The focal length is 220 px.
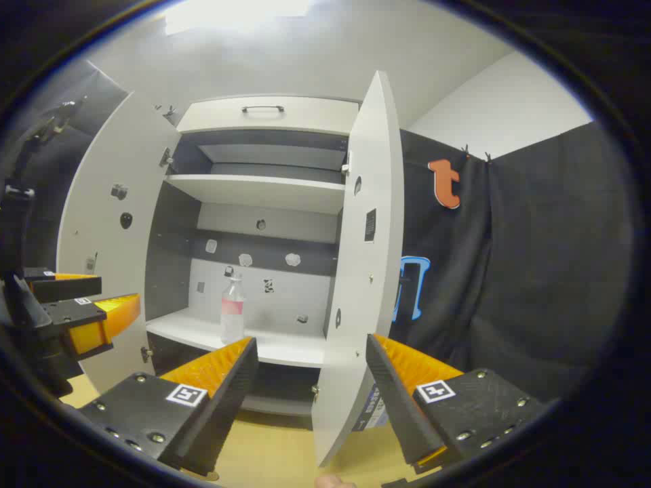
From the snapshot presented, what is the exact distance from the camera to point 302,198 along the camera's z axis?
556mm

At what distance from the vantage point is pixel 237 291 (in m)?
0.459

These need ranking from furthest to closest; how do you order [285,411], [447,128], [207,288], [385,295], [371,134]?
[447,128] > [207,288] > [285,411] > [371,134] > [385,295]

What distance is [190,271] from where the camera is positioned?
650 mm

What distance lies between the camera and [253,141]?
21.35 inches

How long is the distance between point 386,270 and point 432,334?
82.7 centimetres

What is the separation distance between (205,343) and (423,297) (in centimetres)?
79.0

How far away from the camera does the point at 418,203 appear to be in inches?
32.41

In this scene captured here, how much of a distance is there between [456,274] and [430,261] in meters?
0.143

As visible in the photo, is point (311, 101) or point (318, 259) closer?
point (311, 101)

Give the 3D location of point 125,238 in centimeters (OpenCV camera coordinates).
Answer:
(-40.7, -1.7, 30.2)

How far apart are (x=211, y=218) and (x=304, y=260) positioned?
0.367m

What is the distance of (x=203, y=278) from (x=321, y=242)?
436mm

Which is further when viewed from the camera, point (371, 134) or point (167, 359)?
point (167, 359)

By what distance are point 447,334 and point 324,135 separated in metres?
0.995

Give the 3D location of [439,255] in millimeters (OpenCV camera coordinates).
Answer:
(472, 53, 811)

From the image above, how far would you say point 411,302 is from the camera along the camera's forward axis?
0.795 metres

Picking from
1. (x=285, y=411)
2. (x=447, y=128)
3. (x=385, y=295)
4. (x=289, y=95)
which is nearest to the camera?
(x=385, y=295)

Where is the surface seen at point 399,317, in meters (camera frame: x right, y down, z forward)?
(0.300, 0.331, 0.792)

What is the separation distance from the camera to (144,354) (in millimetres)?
340

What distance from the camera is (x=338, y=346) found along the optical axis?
33.1cm

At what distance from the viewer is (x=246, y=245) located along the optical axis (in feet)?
2.237

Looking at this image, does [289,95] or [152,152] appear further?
[289,95]
